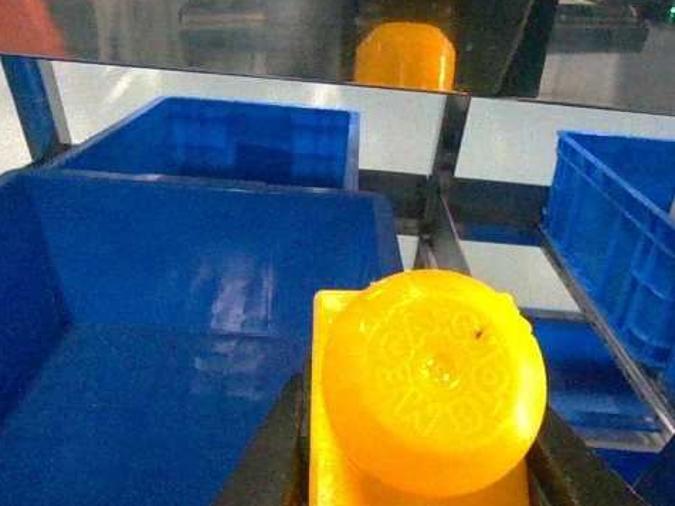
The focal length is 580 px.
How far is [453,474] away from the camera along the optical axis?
0.07 meters

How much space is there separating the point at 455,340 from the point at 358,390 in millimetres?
14

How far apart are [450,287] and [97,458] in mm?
474

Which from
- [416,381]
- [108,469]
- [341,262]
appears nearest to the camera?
[416,381]

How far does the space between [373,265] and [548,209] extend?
618 millimetres

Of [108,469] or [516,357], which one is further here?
[108,469]

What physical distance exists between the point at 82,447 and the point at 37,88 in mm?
657

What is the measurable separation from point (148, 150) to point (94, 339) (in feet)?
1.21

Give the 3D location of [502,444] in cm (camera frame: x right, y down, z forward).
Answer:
(2.0, 2.3, 6.8)

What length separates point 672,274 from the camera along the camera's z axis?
594mm

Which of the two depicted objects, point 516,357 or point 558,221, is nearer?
point 516,357

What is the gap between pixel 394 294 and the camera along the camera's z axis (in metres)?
0.07

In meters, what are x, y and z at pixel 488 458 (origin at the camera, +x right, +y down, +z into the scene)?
(0.018, 0.025, 0.067)

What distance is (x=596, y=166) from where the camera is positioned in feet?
2.61

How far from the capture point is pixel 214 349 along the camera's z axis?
589 mm

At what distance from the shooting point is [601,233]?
77.0 centimetres

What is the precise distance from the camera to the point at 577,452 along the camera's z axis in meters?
0.07

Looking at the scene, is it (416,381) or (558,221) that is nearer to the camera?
(416,381)

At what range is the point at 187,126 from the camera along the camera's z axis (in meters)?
0.98

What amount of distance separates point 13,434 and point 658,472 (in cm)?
47.9

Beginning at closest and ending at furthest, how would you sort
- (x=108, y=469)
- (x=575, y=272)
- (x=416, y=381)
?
(x=416, y=381) → (x=108, y=469) → (x=575, y=272)

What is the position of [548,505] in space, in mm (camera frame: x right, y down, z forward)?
(28, 34, 75)

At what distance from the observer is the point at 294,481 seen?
0.235 ft
